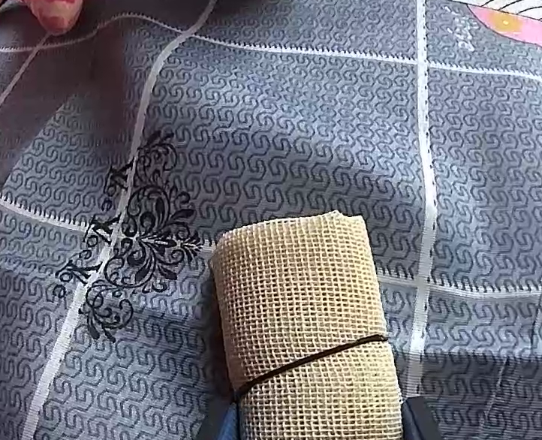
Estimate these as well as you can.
depth order the point at column 450, row 427 vs the point at column 309, row 19 - farther - The point at column 309, row 19
the point at column 313, row 22/the point at column 296, row 167 farther from lens - The point at column 313, row 22
the point at column 389, row 77 camera depth - 0.18 metres
nearer item, the point at column 373, row 203 vs the point at column 480, row 333 - The point at column 480, row 333
